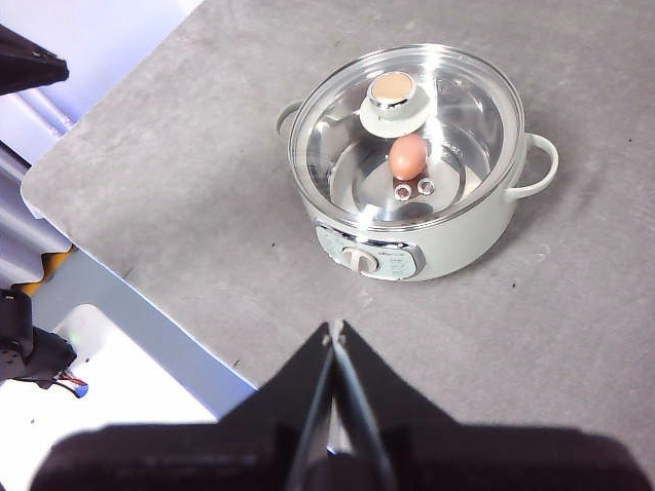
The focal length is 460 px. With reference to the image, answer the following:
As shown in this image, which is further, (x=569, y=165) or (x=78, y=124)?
(x=78, y=124)

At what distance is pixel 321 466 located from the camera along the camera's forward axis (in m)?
0.079

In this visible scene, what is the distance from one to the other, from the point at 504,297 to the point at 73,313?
55.2 cm

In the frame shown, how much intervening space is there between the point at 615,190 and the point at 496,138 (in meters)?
0.176

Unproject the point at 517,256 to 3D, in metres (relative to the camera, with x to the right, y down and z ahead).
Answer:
(0.217, 0.012, 0.527)

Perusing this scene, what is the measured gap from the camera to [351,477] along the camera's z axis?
0.078 metres

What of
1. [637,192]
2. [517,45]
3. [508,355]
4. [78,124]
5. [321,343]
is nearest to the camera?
[321,343]

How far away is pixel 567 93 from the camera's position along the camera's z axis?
2.013 ft

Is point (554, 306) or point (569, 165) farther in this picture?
point (569, 165)

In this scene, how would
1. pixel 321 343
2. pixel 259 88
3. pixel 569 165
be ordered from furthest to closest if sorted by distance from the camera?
pixel 259 88 → pixel 569 165 → pixel 321 343

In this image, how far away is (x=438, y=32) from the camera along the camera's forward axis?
730 millimetres

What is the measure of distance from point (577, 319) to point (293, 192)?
1.254ft

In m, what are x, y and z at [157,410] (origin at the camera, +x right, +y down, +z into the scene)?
(-0.195, 0.191, 0.541)

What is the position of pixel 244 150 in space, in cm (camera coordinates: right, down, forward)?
(-12.7, -14.5, 71.0)

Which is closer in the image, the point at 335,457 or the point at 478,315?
the point at 335,457

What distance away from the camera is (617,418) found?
431 millimetres

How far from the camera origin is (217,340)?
569 millimetres

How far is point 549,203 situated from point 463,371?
0.746 feet

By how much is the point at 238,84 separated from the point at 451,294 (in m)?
0.508

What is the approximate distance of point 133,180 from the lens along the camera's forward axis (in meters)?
0.734

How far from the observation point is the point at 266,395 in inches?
3.46

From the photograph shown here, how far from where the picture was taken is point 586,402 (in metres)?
0.443

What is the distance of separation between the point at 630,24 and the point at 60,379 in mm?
901
